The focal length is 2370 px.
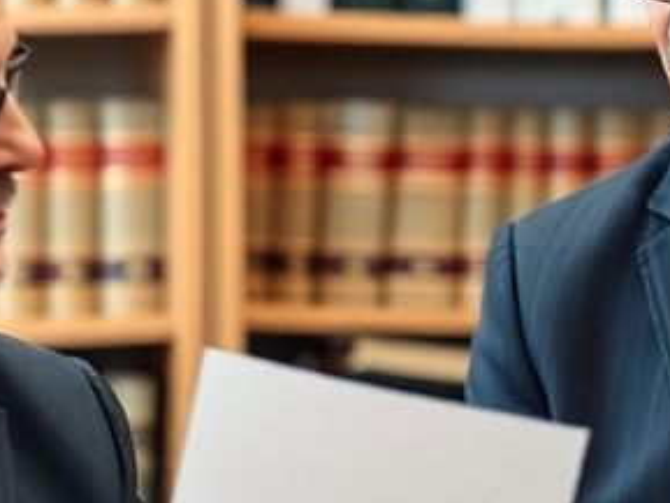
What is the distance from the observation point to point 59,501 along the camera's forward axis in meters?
1.68

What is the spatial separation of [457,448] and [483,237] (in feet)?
6.48

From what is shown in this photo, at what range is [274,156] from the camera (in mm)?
3084

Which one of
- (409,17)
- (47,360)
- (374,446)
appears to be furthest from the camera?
(409,17)

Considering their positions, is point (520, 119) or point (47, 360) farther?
point (520, 119)

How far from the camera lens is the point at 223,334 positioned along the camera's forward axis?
2939 millimetres

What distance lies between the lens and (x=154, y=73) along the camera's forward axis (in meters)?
3.14

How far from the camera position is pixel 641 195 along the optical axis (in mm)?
2022

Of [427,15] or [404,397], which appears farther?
[427,15]

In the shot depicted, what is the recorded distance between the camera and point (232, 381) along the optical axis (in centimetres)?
112

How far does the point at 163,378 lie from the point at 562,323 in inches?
50.0

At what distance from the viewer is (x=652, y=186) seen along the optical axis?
6.68ft

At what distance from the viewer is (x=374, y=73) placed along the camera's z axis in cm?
330

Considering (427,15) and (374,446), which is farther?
(427,15)

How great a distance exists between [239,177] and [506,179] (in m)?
0.39

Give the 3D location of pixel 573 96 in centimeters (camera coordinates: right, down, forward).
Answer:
(34, -22, 335)

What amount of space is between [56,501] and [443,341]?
1548 millimetres

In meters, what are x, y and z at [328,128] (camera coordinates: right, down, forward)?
(-0.01, -0.16, 3.08)

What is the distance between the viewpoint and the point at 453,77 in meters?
3.32

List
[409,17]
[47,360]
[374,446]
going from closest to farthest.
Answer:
1. [374,446]
2. [47,360]
3. [409,17]

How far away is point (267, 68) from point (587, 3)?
0.46 m

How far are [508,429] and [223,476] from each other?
5.4 inches

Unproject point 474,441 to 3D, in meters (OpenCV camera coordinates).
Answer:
(0.07, 0.09, 1.13)
